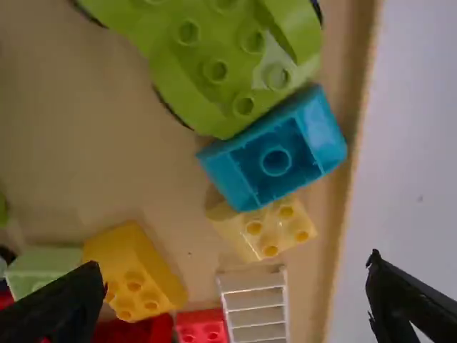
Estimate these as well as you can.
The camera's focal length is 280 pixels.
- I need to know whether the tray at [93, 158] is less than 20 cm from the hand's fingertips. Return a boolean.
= true
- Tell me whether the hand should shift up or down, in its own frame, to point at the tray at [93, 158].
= up
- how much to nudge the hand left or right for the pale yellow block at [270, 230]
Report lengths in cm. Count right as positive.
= 1.7
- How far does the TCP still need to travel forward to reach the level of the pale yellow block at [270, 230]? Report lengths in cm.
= 3.9
